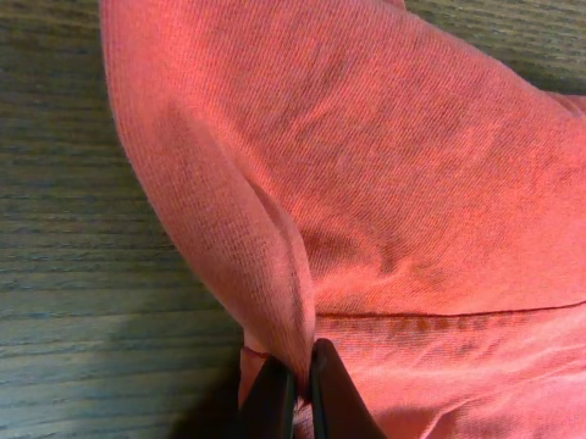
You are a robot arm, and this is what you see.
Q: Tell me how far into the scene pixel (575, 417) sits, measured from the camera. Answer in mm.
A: approximately 155mm
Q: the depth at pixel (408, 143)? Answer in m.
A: approximately 0.107m
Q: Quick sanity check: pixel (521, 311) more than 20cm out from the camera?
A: no
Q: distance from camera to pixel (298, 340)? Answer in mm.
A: approximately 94mm
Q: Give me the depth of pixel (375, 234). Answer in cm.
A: approximately 11.1cm
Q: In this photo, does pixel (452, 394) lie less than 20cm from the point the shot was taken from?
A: yes
